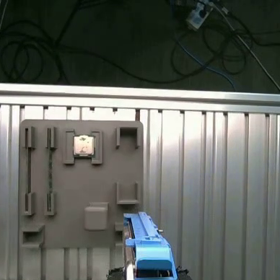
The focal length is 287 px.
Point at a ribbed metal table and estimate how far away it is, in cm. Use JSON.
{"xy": [250, 201], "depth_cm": 51.7}
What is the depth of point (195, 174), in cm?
50.9
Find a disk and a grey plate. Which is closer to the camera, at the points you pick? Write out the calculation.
Disk: at (149, 242), depth ≈ 15.5 cm
Grey plate: at (81, 185), depth ≈ 48.5 cm
Comparison: 15.5 < 48.5
Closer: disk
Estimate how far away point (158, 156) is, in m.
0.504
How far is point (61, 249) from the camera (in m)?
0.492
